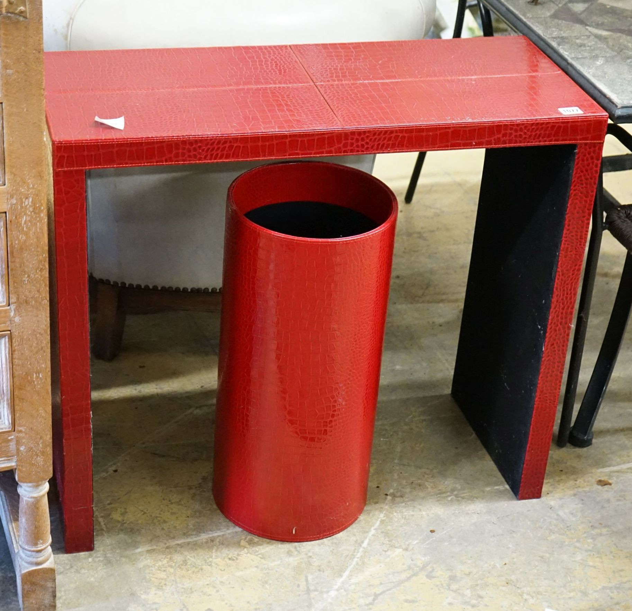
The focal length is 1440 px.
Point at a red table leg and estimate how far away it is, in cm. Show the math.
Position in the image: (72, 362)
Endpoints: (69, 173), (75, 549)
Apparent size = √((75 - 69)² + (549 - 173)²) = 376 px
Physical size ≈ 62.1 cm
Depth = focal length · physical size / apparent size = 1440 · 62.1 / 376 = 237.8 cm
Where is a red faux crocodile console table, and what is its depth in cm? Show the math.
Position in the image: (353, 124)
Endpoints: (54, 154), (584, 226)
Apparent size = √((584 - 54)² + (226 - 154)²) = 535 px
Physical size ≈ 91.1 cm
Depth = focal length · physical size / apparent size = 1440 · 91.1 / 535 = 245.2 cm
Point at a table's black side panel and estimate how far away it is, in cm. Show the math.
Position in the image: (510, 297)
Endpoints: (510, 486), (530, 147)
Apparent size = √((530 - 510)² + (486 - 147)²) = 340 px
Physical size ≈ 63.5 cm
Depth = focal length · physical size / apparent size = 1440 · 63.5 / 340 = 268.9 cm
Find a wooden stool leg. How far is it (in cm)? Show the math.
Position in the image: (108, 322)
Endpoints: (106, 360), (109, 284)
Apparent size = √((109 - 106)² + (360 - 284)²) = 76 px
Physical size ≈ 15.8 cm
Depth = focal length · physical size / apparent size = 1440 · 15.8 / 76 = 299.4 cm
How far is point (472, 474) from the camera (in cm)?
282.7
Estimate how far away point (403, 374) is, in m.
3.113
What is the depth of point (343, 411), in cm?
251.7
